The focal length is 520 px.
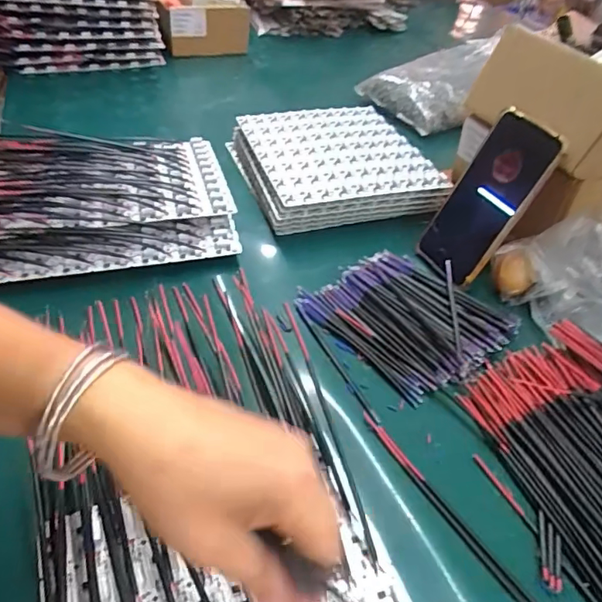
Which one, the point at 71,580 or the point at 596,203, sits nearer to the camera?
the point at 71,580

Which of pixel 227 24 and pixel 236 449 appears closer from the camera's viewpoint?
pixel 236 449

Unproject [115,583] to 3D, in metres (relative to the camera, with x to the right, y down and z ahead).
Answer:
(-0.109, 0.166, 0.304)

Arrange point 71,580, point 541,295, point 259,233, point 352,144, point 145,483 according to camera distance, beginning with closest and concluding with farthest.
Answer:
point 145,483
point 71,580
point 541,295
point 259,233
point 352,144

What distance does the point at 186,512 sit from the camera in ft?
0.660

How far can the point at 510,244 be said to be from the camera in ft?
1.611

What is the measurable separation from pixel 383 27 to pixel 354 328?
958mm

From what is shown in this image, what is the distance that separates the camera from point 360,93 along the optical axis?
2.765 feet

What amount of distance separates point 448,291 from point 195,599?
0.333 meters

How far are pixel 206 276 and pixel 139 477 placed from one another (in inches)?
12.70

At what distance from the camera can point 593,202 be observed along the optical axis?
0.481 meters

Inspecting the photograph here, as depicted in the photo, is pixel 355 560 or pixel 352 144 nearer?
pixel 355 560

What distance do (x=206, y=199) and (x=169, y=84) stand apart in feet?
1.783

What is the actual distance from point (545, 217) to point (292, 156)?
29.1cm

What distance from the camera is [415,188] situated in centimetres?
57.2

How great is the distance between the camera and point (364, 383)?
0.424m

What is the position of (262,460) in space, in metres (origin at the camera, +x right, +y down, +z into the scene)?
(-0.016, 0.065, 0.210)

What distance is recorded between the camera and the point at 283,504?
0.206 m

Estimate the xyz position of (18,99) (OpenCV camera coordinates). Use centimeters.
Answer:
(-52.6, -37.5, 97.8)

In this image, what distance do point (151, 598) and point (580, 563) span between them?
0.265m

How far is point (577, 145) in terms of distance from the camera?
17.12 inches

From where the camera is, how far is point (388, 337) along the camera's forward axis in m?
0.454

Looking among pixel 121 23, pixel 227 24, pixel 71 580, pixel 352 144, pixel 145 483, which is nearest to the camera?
pixel 145 483
